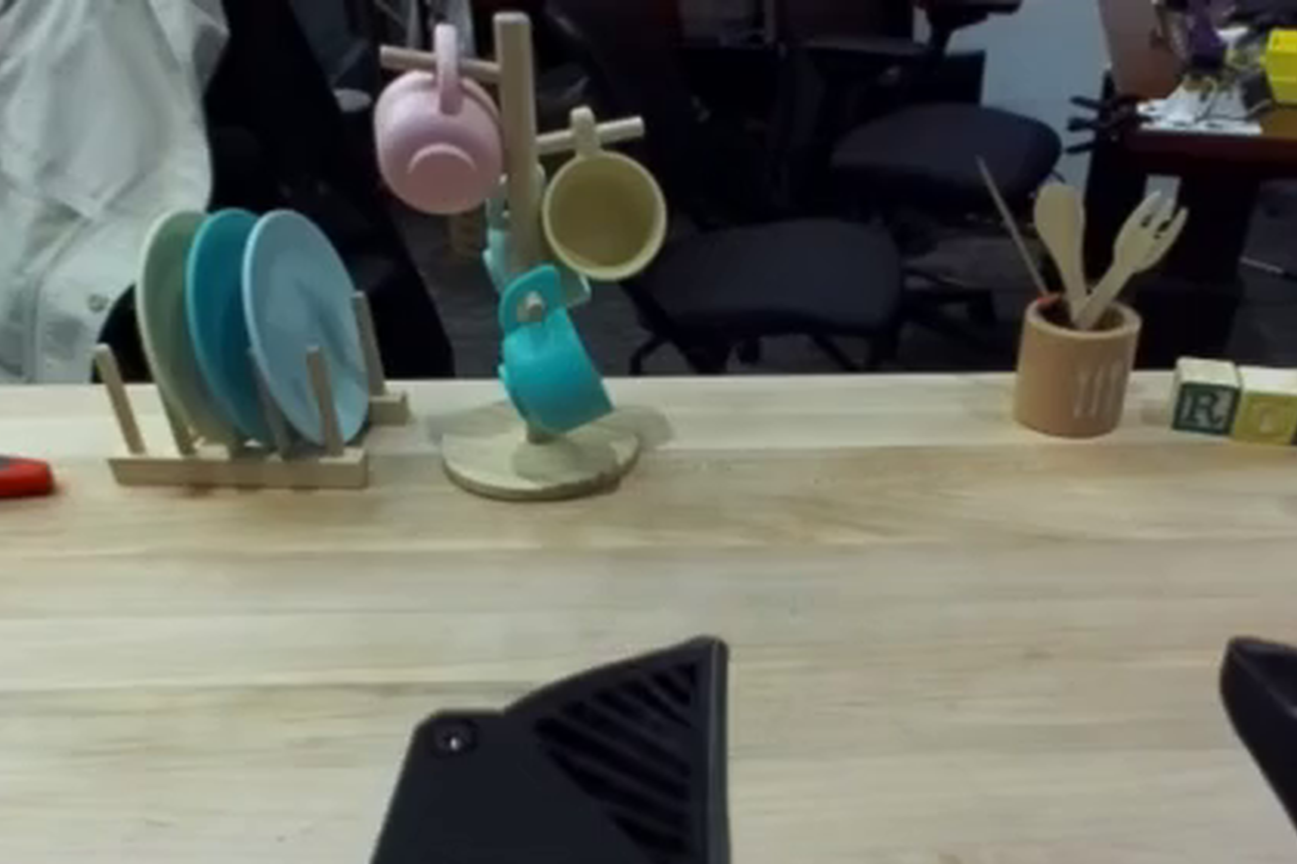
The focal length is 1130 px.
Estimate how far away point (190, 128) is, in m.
1.18
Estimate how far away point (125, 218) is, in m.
1.18
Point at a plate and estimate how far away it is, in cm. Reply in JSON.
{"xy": [215, 274], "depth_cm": 51.5}
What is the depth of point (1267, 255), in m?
3.21
